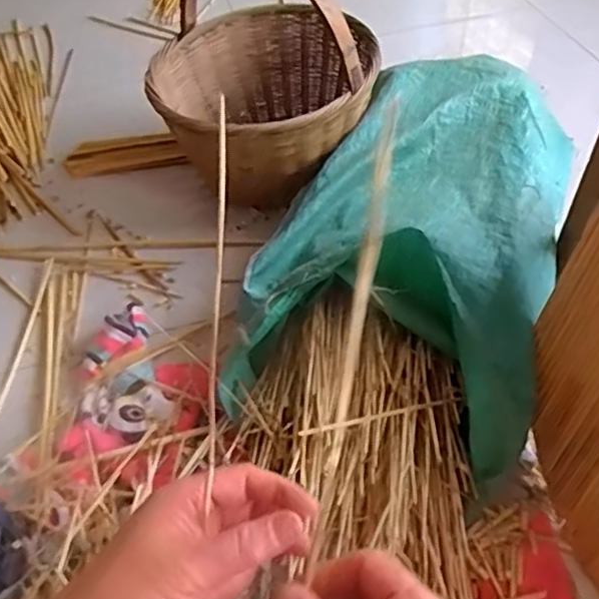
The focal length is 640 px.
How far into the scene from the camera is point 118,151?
53.05 inches

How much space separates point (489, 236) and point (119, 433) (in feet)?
1.987

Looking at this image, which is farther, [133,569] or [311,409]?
[311,409]

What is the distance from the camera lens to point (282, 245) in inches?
39.76

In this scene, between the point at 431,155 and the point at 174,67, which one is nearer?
the point at 431,155

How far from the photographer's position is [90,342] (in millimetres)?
1058

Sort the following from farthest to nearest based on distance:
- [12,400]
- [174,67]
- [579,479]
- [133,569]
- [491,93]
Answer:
[174,67] → [491,93] → [12,400] → [579,479] → [133,569]

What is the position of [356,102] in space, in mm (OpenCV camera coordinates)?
(98, -341, 1098)

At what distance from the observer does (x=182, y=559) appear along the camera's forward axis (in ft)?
1.003

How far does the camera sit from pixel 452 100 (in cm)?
113.7

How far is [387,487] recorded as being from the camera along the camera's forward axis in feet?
2.511

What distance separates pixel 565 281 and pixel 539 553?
0.339 meters

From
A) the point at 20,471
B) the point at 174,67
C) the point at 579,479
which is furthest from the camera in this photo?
the point at 174,67

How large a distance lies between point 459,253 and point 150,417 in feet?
1.671

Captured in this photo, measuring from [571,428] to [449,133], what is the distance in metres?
0.558

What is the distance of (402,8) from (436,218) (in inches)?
55.54

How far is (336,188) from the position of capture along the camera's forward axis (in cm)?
107.2

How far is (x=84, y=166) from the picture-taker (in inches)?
52.57

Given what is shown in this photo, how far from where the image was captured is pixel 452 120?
3.682 feet

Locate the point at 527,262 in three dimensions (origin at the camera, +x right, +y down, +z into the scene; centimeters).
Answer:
(31.9, -5.1, 88.6)

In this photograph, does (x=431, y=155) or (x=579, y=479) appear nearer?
(x=579, y=479)

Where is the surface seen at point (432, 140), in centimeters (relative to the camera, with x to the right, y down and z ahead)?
(23.2, -27.8, 110.6)

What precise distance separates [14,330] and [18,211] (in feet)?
0.976
